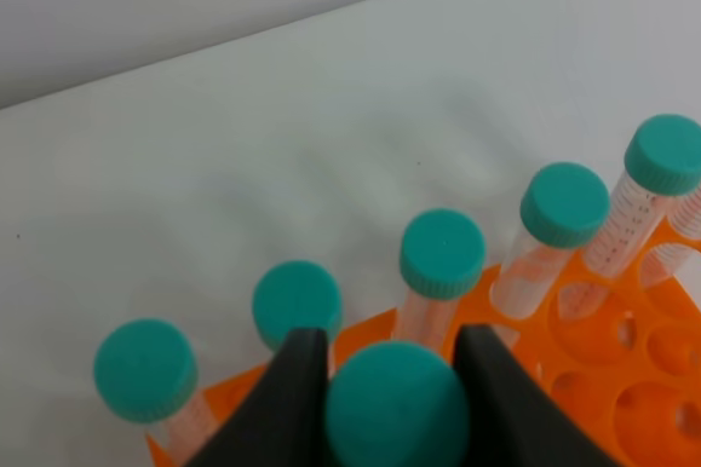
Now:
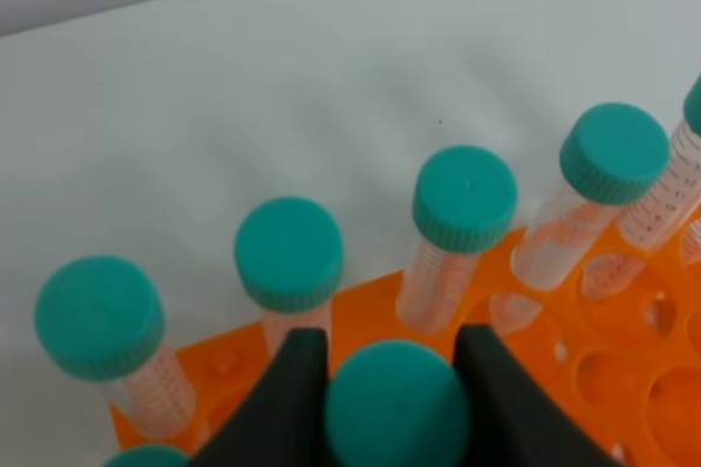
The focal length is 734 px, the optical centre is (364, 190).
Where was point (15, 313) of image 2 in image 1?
[53, 362]
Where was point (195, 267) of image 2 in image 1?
[211, 312]
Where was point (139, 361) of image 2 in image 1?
[180, 405]
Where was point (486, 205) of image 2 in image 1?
[457, 257]
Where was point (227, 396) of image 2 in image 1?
hidden
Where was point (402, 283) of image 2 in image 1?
[396, 320]
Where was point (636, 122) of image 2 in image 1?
[581, 179]
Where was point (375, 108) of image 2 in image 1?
[366, 155]
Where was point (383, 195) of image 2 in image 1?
[376, 236]
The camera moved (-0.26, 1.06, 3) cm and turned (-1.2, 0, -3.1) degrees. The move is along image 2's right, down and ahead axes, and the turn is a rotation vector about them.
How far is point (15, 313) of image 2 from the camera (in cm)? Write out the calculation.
In image 1: (53, 362)
Lens distortion: small
Corrected for the turn = (53, 362) rotated by (1.2, 0, 3.1) degrees = (46, 329)
Parallax in x = 46 - 15 = 31 px
Pixels from centre = 46 - 364 = -318 px
Depth = (focal length × move right - pixels from centre × move ahead) / parallax = (734 × (-0.26) - (-318) × 3) / 31 = (-190.84 - (-954)) / 31 = 763.16 / 31 = 24.6 cm
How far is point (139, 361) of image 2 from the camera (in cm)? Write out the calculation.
In image 1: (180, 405)
Lens distortion: small
Corrected for the turn = (180, 405) rotated by (1.2, 0, 3.1) degrees = (170, 378)
Parallax in x = 170 - 139 = 31 px
Pixels from centre = 170 - 364 = -194 px
Depth = (focal length × move right - pixels from centre × move ahead) / parallax = (734 × (-0.26) - (-194) × 3) / 31 = (-190.84 - (-582)) / 31 = 391.16 / 31 = 12.6 cm
